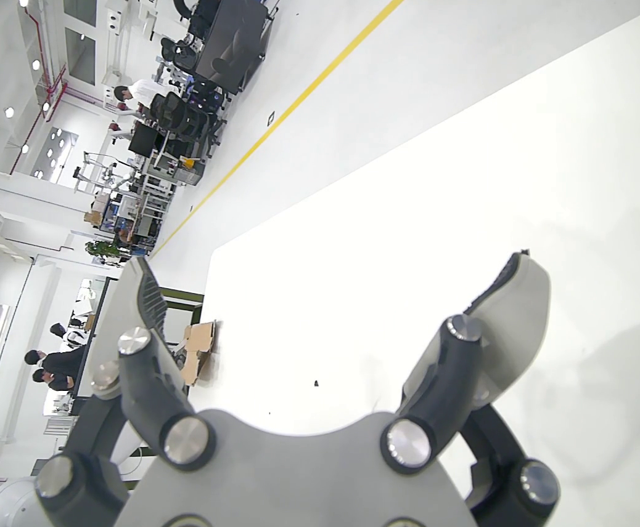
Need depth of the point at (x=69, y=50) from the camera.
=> around 4.896m
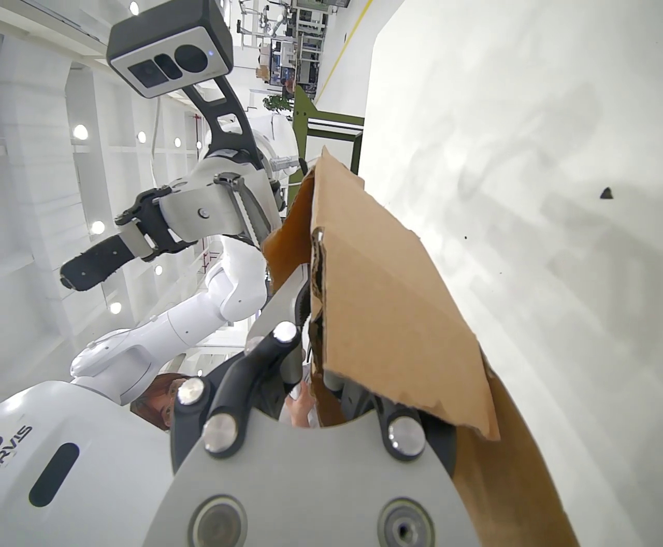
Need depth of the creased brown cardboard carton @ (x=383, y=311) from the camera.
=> around 0.072m
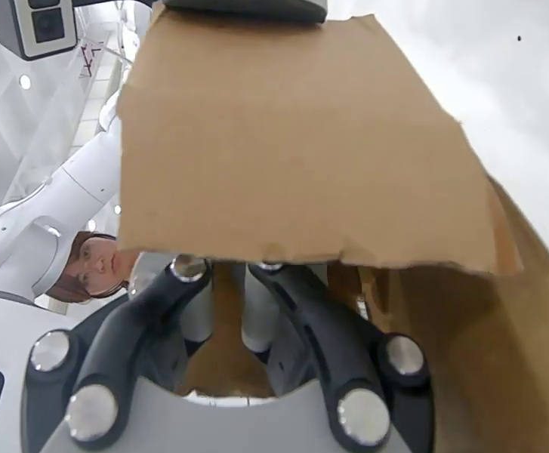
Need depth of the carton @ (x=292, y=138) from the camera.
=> around 0.074m
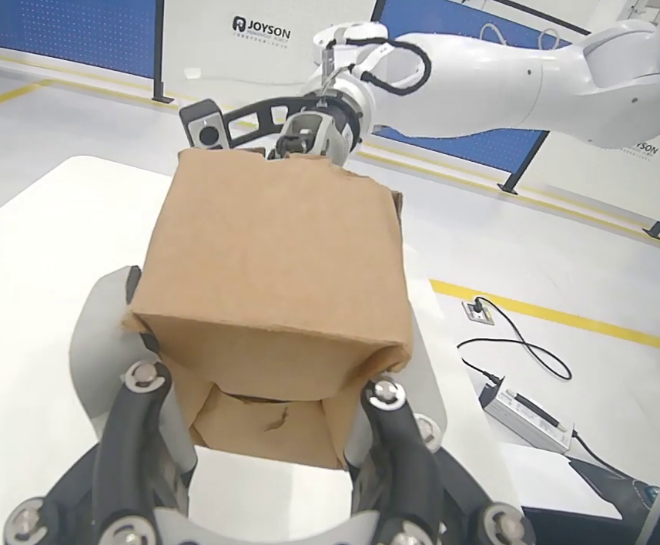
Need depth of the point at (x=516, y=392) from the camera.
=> around 1.299m
